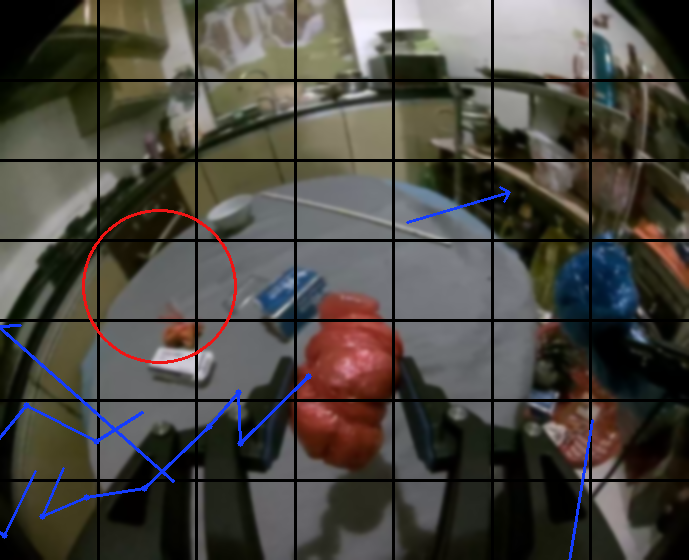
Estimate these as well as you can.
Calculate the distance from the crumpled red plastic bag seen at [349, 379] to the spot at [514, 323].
271 millimetres.
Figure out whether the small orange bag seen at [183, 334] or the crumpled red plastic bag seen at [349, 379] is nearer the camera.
The crumpled red plastic bag.
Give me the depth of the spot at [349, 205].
557 millimetres.
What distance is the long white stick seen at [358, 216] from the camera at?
508 millimetres.
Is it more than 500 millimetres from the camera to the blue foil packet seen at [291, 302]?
No.
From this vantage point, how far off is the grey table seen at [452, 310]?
311 millimetres.
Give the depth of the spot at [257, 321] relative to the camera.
359 millimetres.
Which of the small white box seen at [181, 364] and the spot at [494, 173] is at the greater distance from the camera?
The spot at [494, 173].
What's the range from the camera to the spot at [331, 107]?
1176 millimetres.
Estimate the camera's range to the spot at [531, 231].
727 millimetres.
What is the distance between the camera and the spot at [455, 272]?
357 millimetres.
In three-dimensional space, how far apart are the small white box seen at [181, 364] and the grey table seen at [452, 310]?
364 millimetres.
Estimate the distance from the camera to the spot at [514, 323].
275 millimetres.
